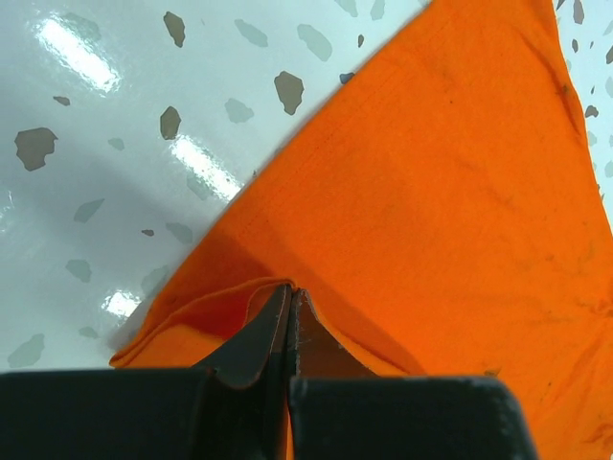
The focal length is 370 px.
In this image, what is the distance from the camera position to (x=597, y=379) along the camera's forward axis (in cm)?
43.6

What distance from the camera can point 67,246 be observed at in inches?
6.06

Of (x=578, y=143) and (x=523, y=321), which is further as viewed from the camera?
(x=523, y=321)

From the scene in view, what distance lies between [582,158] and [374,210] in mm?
213

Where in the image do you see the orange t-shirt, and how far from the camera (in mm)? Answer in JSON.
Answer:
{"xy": [431, 192], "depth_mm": 239}

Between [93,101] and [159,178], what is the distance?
3.8cm

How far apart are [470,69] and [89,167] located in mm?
217

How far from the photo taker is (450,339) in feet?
0.936

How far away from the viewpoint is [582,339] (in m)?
0.392

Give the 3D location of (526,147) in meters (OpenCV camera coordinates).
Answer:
(0.156, -0.063, 0.271)

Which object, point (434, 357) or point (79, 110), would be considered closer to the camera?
point (79, 110)

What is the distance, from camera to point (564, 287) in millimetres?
346

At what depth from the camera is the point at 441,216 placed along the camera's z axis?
0.247 meters

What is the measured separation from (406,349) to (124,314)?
0.607 ft

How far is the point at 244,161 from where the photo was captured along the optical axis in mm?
180

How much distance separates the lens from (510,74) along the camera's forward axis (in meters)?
0.245

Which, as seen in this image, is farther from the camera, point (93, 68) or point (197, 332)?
point (197, 332)

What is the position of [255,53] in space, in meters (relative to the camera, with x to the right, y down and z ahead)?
(-0.026, -0.082, 0.169)
